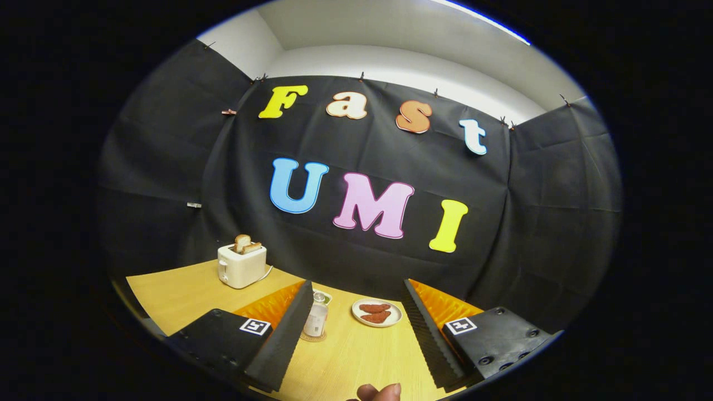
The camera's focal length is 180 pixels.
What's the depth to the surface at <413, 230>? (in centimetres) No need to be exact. Its depth is about 83 centimetres.
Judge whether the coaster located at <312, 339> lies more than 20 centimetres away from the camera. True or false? True
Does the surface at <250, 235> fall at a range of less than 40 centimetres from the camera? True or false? False
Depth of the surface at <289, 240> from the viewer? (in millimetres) I'd say 871 millimetres.
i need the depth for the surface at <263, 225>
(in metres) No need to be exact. Roughly 0.88 metres from the viewpoint.
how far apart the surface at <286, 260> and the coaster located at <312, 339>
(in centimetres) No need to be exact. Around 60 centimetres, point to point.
